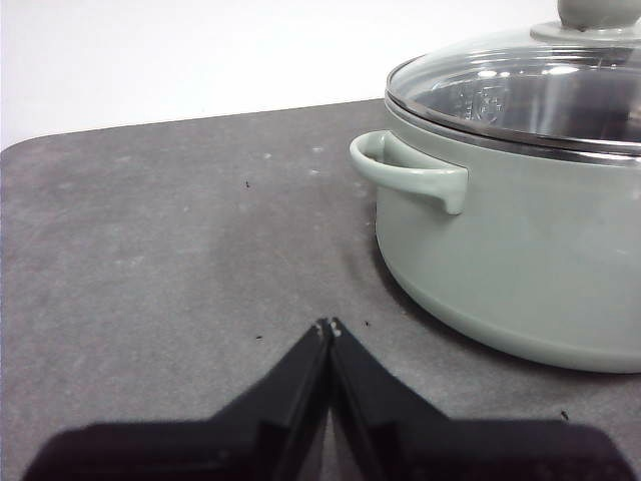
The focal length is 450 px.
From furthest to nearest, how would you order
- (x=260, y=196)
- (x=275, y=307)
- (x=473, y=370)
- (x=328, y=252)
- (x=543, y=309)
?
(x=260, y=196) → (x=328, y=252) → (x=275, y=307) → (x=473, y=370) → (x=543, y=309)

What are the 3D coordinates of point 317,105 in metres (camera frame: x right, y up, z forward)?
(-0.017, 0.232, 0.779)

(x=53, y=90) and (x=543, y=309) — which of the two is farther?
(x=53, y=90)

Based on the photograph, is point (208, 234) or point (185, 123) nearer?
point (208, 234)

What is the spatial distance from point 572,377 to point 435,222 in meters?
0.12

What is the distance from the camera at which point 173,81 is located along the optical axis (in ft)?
2.34

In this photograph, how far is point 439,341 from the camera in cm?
28.9

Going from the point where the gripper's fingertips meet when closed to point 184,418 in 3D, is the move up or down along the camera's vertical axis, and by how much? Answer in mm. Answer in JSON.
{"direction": "down", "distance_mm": 71}

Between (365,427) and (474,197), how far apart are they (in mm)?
165

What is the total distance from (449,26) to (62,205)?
0.64 m

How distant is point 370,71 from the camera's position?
77.3 centimetres

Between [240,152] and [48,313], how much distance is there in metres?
0.32

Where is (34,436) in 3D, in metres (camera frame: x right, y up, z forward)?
(-0.159, -0.106, 0.247)

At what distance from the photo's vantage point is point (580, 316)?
21.9cm

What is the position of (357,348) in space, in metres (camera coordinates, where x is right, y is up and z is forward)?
(0.007, -0.026, 0.109)

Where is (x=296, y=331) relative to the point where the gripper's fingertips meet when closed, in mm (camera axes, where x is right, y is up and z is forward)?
(-21, -34, 172)

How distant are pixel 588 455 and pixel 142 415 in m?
0.25

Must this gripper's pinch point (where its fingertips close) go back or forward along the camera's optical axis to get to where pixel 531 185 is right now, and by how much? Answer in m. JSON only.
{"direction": "forward", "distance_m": 0.068}

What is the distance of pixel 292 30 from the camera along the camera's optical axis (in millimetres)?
713

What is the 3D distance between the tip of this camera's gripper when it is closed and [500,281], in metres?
0.13

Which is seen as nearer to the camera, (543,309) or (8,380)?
(543,309)

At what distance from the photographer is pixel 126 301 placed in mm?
342

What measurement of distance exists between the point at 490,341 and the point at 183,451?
23.3 centimetres

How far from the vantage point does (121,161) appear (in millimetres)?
594

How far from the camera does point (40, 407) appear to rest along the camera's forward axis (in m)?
0.26

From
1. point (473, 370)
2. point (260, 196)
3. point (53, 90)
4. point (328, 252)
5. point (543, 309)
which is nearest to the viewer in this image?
point (543, 309)

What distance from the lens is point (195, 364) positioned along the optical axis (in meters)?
0.28
